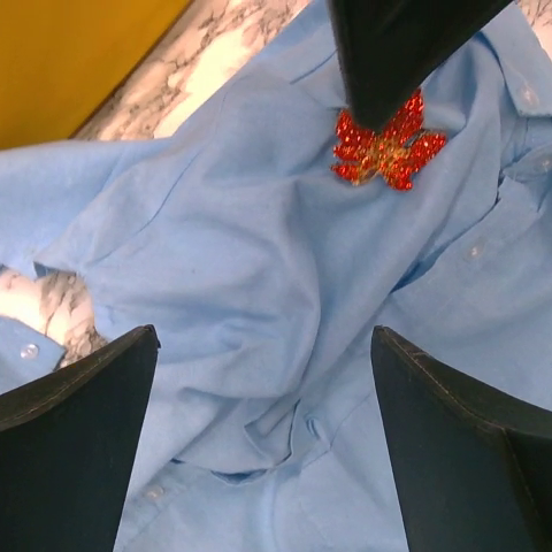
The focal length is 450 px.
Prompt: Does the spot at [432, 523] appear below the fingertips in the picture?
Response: Yes

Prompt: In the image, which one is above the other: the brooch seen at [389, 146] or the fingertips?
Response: The brooch seen at [389, 146]

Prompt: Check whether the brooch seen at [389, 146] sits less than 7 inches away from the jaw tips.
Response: Yes

